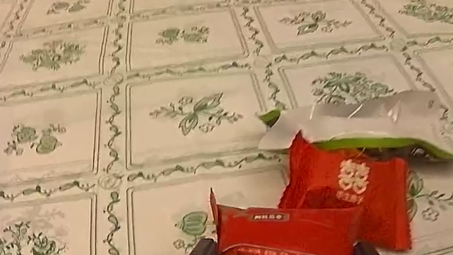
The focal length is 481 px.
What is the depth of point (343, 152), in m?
0.24
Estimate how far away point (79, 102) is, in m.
0.29
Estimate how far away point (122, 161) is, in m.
0.25
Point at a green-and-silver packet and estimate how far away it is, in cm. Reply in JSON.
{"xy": [358, 125], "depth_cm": 24.7}
